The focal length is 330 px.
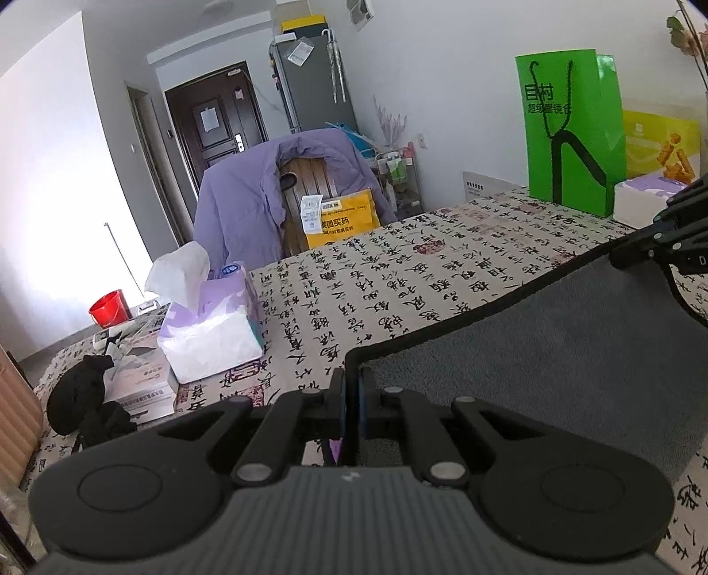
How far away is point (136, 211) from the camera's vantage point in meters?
2.234

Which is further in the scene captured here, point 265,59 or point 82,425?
point 265,59

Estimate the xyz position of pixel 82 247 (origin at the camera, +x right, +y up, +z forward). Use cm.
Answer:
(-223.3, 39.1, 204.9)

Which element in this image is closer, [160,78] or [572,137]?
[572,137]

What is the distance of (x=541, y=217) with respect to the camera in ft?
1.504

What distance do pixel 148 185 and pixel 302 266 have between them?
2.970 metres

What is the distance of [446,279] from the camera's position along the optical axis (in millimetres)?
372

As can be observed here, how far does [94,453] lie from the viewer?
0.051m

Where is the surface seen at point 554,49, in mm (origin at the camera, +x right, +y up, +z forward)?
(588, 708, 618)

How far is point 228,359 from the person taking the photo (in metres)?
0.315

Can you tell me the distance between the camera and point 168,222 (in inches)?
117.14

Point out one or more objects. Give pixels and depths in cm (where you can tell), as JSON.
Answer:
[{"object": "tissue box", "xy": [213, 327], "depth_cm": 29.7}, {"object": "table", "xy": [398, 274], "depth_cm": 40.8}, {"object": "green bag", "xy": [571, 128], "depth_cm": 39.6}, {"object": "dark grey towel", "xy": [553, 336]}]

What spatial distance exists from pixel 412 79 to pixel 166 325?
181.4 centimetres

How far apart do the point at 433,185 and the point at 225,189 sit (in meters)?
1.334

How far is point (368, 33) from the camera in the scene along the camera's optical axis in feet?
5.545

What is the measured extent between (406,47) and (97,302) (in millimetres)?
2973

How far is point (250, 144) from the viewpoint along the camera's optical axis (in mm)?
4173

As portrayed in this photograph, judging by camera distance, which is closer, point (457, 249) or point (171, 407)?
point (171, 407)
